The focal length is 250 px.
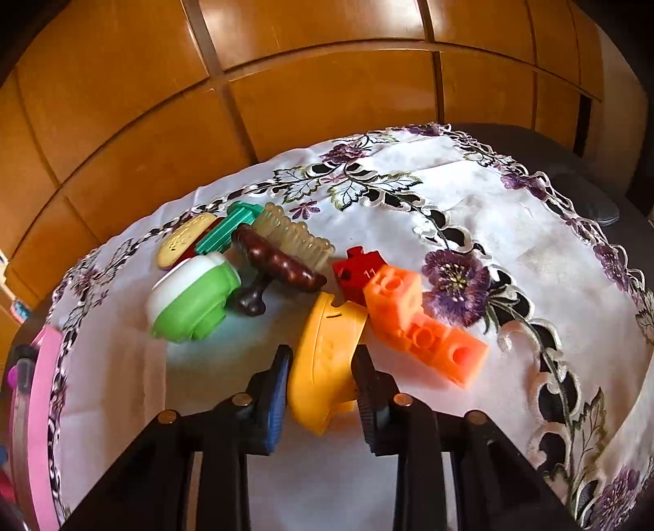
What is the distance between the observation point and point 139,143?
29.2 cm

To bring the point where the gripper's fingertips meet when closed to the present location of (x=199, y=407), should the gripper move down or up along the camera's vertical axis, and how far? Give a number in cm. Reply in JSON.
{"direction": "down", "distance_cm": 3.6}

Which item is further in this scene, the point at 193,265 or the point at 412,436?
the point at 193,265

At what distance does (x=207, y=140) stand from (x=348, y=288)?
372 mm

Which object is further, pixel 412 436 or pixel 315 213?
pixel 315 213

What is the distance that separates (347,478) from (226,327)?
0.392 feet

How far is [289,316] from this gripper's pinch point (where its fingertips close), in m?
0.038

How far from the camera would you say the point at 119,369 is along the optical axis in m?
0.149

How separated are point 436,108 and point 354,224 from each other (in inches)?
16.06

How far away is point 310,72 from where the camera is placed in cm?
29.6

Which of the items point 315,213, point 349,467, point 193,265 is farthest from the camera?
point 315,213

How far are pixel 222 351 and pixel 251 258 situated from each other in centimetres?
6.6

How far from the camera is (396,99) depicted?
0.355 metres

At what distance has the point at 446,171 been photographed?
0.753ft

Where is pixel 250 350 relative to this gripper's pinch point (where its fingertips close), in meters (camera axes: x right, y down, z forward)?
(-0.044, 0.003, 0.016)

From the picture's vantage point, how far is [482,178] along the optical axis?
0.213 metres

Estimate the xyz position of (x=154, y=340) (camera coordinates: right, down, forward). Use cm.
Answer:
(-13.1, 4.3, 16.2)

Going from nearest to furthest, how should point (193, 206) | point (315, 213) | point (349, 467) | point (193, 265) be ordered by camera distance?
point (349, 467) < point (193, 265) < point (315, 213) < point (193, 206)

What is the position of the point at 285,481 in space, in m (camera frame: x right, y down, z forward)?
(-0.017, 0.092, 0.091)

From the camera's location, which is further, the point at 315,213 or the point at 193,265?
the point at 315,213

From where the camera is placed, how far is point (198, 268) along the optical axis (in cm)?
13.5

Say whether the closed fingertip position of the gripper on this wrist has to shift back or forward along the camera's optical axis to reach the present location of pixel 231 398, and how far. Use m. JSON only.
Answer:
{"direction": "back", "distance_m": 0.051}

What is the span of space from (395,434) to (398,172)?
25.2 cm

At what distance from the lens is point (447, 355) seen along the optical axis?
3.78 inches

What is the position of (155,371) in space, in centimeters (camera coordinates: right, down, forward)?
(-11.9, 6.1, 14.3)

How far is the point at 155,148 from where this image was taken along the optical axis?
0.311 meters

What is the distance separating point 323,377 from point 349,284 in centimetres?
6.2
